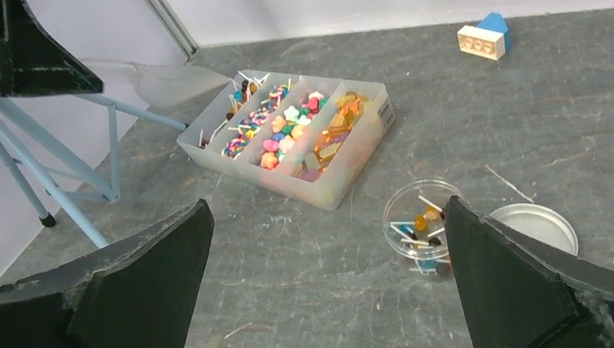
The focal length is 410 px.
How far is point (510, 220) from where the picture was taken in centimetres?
39.6

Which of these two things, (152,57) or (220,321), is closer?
(220,321)

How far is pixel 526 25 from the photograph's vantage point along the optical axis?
1.865 ft

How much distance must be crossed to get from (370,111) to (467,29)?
20.5 centimetres

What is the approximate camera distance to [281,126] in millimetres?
580

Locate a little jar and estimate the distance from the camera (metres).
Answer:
(399,207), 0.462 metres

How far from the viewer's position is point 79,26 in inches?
32.71

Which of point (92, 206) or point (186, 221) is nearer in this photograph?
point (186, 221)

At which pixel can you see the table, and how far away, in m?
[597, 123], 0.423 m

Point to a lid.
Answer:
(533, 227)

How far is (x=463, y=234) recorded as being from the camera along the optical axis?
126 millimetres

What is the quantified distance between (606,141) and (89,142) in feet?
2.915

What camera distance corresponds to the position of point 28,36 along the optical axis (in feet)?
1.158

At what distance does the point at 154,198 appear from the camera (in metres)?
0.664

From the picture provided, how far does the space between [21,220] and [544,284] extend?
905 millimetres

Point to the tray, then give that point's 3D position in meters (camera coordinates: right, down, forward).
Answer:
(354, 172), at (0.059, -0.003, 0.508)

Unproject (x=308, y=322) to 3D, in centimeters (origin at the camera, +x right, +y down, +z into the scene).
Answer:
(0.2, 15.0, 42.0)

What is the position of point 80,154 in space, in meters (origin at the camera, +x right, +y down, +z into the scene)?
(-0.456, -0.039, 0.856)

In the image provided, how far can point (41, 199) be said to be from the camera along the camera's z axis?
2.522ft

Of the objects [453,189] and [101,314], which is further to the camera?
[453,189]

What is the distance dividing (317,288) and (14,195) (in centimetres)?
63.9
